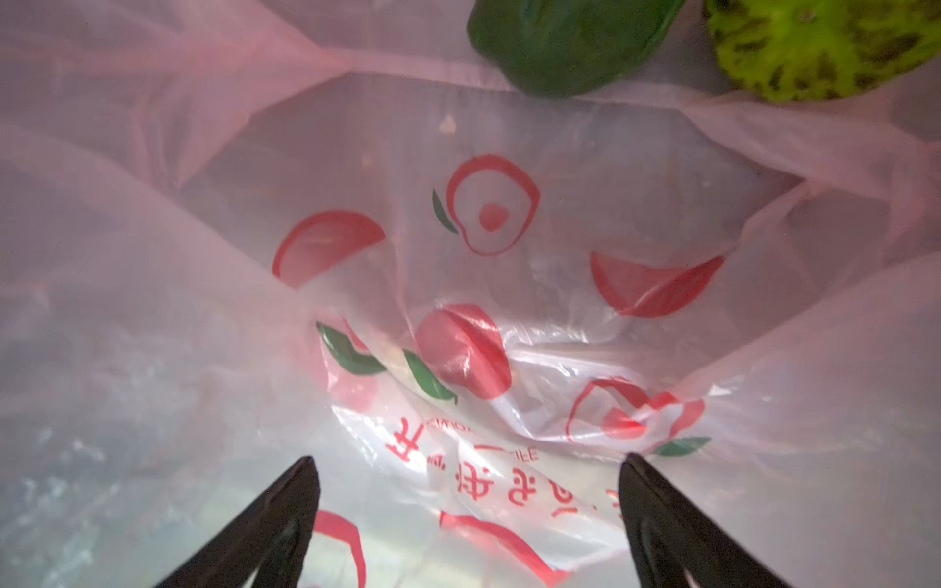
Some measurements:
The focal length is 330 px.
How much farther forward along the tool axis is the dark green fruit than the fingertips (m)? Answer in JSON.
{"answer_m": 0.084}
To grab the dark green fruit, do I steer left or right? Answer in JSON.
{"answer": "right"}
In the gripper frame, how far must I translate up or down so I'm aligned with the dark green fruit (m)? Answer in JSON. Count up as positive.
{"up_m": 0.108}
